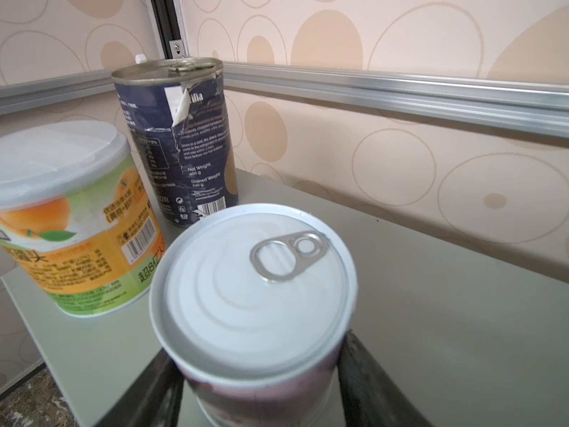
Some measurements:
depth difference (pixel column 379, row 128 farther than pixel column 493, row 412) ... 202 millimetres.
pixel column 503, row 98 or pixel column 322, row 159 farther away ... Pixel column 322, row 159.
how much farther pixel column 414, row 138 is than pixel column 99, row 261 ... 177 millimetres.
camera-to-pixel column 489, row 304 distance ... 150 millimetres.
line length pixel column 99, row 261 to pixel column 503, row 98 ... 313 millimetres.
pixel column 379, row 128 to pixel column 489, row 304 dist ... 222 millimetres.
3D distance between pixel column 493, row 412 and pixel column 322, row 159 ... 321 millimetres.
